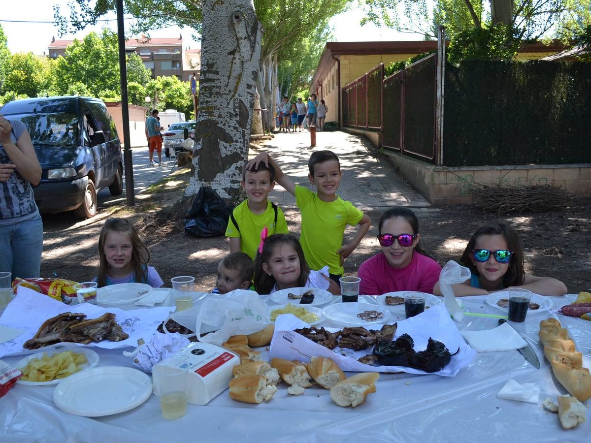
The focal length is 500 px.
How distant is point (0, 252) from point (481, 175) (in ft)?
26.9

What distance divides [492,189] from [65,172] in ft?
25.4

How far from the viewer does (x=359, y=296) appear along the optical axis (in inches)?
114

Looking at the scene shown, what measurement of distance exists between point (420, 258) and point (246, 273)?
1182 millimetres

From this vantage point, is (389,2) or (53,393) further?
(389,2)

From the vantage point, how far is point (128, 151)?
10.5 meters

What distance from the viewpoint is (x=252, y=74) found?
319 inches

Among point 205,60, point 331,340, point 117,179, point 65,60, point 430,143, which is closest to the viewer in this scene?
point 331,340

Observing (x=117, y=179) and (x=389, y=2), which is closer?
(x=117, y=179)

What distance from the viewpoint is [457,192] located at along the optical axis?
9.53 metres

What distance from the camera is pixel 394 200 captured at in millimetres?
10033

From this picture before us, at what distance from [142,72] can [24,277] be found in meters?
79.4

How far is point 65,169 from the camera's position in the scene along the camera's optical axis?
9.01 metres

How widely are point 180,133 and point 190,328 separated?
76.5ft

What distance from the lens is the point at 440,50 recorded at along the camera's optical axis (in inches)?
360

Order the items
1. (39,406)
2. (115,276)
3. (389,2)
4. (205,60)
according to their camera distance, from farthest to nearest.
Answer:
(389,2), (205,60), (115,276), (39,406)

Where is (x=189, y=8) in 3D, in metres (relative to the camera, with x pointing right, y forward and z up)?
(-5.27, 24.87, 10.60)

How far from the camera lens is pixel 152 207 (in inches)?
401

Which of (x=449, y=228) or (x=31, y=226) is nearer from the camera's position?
(x=31, y=226)

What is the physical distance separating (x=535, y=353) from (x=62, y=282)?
247cm

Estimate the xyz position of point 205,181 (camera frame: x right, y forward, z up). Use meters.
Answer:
(-1.46, 8.12, 0.64)

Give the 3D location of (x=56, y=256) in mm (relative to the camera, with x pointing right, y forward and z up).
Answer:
(-3549, 7466, -517)

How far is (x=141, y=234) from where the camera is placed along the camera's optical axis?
824 centimetres
